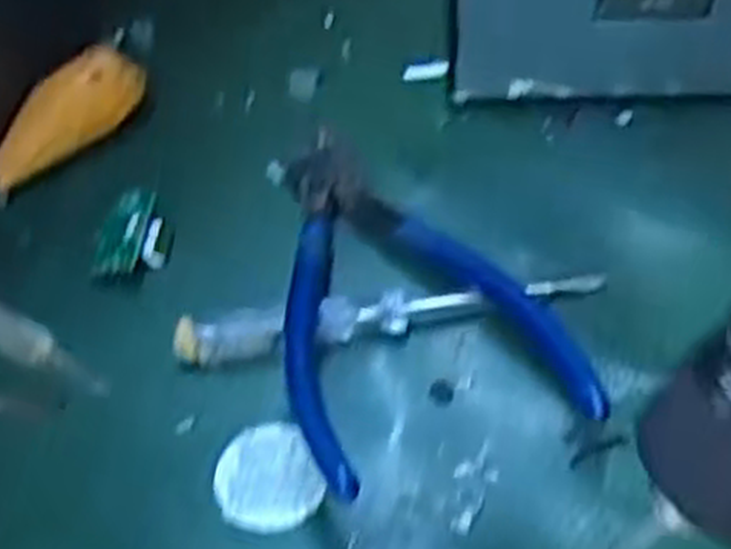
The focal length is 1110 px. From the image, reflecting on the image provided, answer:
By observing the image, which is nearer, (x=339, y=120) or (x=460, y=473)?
(x=460, y=473)

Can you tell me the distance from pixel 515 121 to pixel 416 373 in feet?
0.347

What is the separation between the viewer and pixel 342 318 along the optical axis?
360mm

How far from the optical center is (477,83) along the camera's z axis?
399 millimetres

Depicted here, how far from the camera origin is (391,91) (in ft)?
1.364

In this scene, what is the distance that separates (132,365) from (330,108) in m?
0.120

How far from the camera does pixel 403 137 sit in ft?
1.336

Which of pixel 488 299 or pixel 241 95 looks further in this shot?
pixel 241 95

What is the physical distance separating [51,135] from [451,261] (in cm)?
14.4

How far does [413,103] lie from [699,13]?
0.107 meters

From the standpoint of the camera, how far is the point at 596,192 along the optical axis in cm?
39.8

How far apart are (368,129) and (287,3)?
0.230ft

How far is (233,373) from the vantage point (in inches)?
14.28

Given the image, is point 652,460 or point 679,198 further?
point 679,198

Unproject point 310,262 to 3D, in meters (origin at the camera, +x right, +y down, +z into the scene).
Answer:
(-0.018, -0.004, 0.366)

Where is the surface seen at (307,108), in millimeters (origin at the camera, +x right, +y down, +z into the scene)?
(-21, -61, 414)

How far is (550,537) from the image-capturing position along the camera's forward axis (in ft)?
1.095

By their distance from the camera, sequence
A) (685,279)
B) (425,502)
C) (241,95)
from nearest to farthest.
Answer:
1. (425,502)
2. (685,279)
3. (241,95)

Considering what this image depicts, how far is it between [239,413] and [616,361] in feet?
0.401

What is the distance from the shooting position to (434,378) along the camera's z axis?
0.360 meters

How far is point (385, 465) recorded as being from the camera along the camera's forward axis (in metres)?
0.345

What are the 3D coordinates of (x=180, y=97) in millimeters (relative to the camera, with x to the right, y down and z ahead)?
(-69, -66, 420)

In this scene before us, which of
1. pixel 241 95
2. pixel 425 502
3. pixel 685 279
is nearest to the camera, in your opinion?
pixel 425 502
